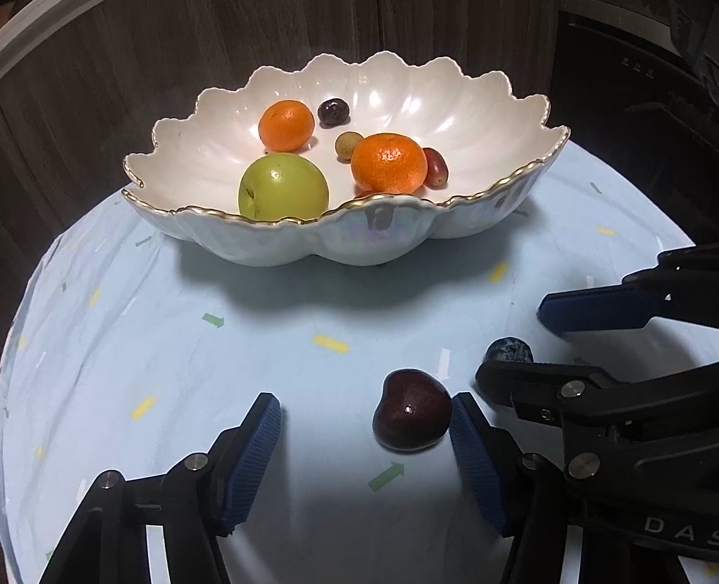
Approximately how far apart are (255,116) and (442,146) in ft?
0.549

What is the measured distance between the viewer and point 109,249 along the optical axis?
0.210 metres

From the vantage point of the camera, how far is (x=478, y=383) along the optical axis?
4.62 inches

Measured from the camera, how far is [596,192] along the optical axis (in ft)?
0.644

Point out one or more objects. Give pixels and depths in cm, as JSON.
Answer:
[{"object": "cherry", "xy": [410, 416], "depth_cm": 10.0}]

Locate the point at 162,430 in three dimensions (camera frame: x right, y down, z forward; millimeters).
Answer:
(-89, 60, 117)

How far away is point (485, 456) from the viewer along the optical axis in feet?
0.246

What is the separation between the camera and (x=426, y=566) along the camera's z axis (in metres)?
0.079

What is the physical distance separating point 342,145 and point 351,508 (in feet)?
0.723

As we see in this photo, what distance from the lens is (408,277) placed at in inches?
6.40

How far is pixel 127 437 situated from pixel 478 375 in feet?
0.527

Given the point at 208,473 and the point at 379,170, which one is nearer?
the point at 208,473

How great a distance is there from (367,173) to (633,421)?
168 mm

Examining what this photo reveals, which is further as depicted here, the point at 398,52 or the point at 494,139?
the point at 398,52

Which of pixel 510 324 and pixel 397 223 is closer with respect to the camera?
pixel 397 223

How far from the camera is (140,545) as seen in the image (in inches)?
1.94

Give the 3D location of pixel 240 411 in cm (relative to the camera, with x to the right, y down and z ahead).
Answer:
(-5.0, 4.9, 12.3)

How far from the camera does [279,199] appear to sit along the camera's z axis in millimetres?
148
